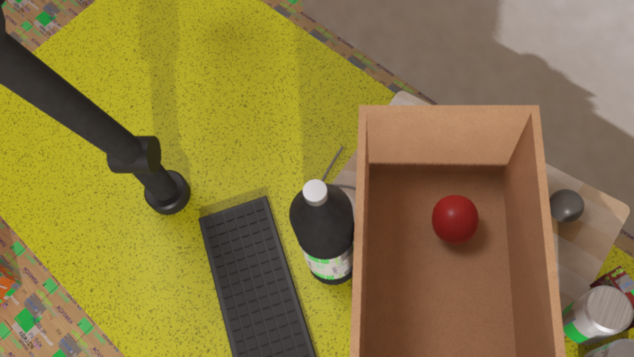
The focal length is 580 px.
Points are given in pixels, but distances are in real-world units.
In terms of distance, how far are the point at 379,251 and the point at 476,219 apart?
0.173m

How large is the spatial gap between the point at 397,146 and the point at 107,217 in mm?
552

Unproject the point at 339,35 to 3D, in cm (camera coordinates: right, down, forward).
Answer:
(7.7, -47.8, 193.6)

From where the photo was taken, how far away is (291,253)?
1.013 meters

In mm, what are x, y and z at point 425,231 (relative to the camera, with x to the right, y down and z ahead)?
(188, 91, 1002)

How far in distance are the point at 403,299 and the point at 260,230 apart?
274 mm

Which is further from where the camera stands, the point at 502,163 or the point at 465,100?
the point at 465,100

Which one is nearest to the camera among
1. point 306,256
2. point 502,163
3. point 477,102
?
point 306,256

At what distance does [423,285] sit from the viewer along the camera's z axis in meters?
0.964

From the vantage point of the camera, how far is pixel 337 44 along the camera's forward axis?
1933mm

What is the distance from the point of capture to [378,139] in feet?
3.083

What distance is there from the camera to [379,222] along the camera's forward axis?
101.7cm

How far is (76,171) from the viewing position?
1.125 meters

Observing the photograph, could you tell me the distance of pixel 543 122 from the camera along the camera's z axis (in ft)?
4.878

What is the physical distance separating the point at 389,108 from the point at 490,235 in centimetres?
30.5

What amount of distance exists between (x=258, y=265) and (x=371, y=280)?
0.637 ft

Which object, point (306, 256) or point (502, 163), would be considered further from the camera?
point (502, 163)

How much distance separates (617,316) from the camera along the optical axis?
801 mm

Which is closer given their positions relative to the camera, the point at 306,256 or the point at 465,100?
the point at 306,256

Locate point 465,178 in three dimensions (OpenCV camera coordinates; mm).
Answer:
(267, -1, 1034)

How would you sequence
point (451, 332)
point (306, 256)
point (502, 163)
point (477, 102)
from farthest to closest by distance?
1. point (477, 102)
2. point (502, 163)
3. point (451, 332)
4. point (306, 256)

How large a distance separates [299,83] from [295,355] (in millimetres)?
527

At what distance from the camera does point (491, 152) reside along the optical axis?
95.6 centimetres
